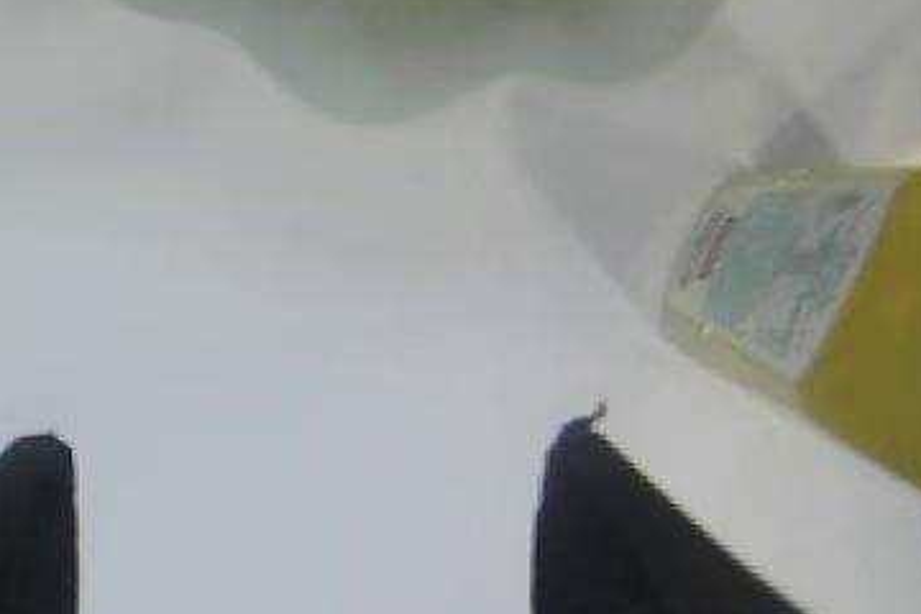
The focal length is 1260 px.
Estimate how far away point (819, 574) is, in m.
0.357
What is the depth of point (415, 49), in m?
0.365
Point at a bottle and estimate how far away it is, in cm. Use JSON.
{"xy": [914, 308], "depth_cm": 21.9}
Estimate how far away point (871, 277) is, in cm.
23.0
